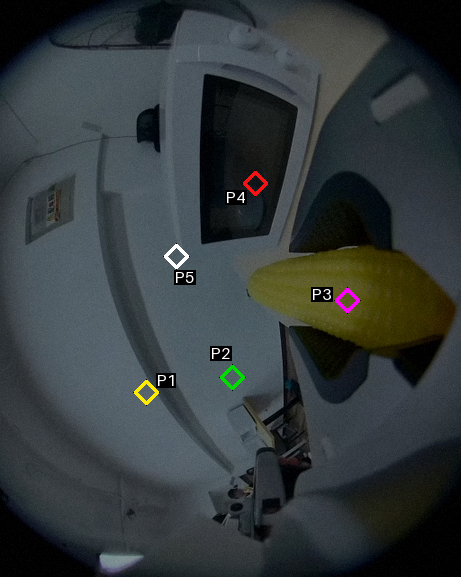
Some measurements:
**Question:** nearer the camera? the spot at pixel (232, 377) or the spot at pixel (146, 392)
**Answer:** The spot at pixel (146, 392), I think.

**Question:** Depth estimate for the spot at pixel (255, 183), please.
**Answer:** It's 20.5 centimetres away.

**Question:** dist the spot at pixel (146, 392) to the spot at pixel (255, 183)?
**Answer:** About 144.4 centimetres, straight-line.

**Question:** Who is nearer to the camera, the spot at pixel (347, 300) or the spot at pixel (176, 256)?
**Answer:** Should be the spot at pixel (347, 300).

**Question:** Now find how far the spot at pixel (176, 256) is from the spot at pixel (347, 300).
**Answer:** ~112.0 centimetres

